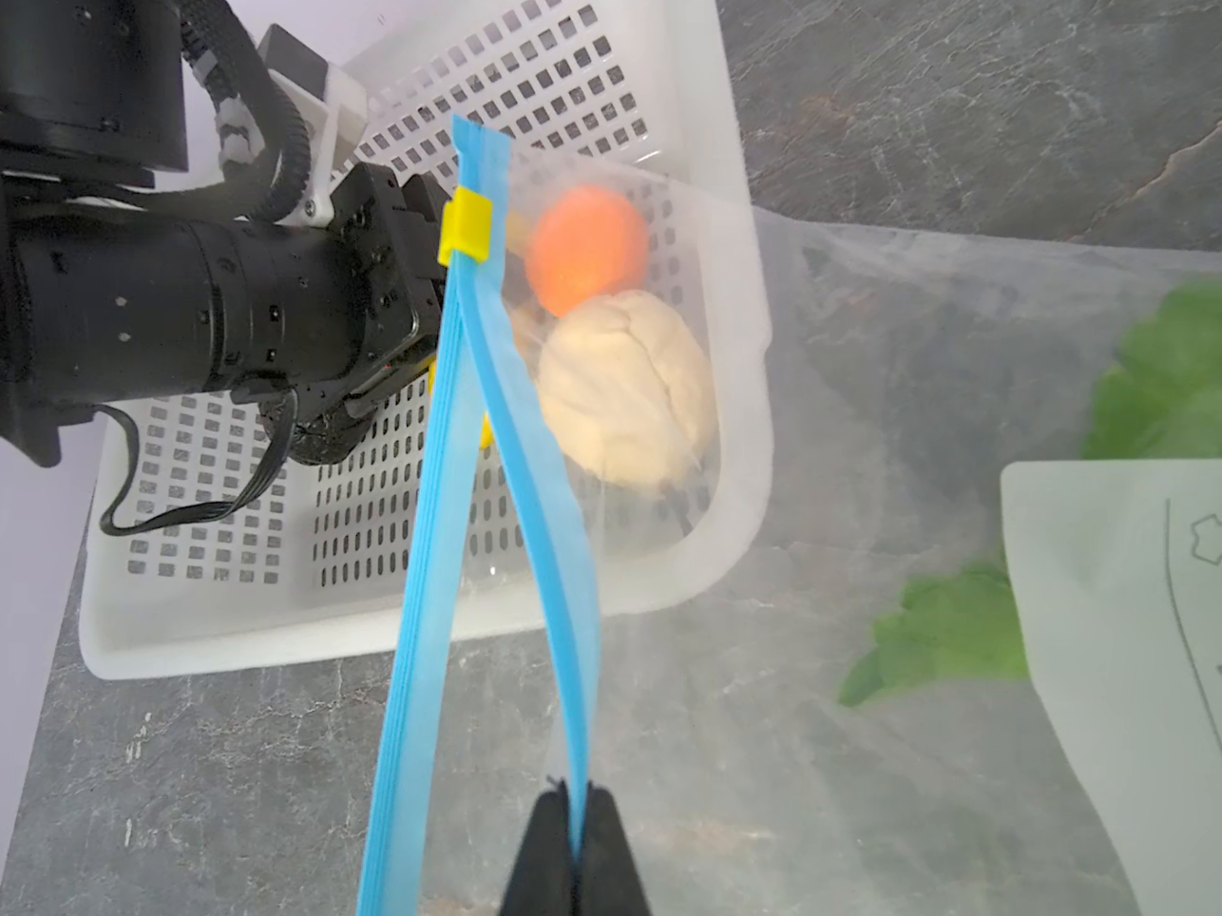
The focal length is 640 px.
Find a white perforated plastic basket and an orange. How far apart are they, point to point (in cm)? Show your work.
White perforated plastic basket: pixel (575, 49), depth ≈ 29.7 cm
Orange: pixel (588, 243), depth ≈ 28.9 cm
Difference across the image ≈ 8.7 cm
Depth difference = 29.7 − 28.9 = 0.8 cm
Straight-line distance = √(difference across the image² + depth difference²) = √(8.7² + 0.8²) = 8.7 cm
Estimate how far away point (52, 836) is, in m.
0.478
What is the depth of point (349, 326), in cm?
23.1
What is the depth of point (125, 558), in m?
0.335
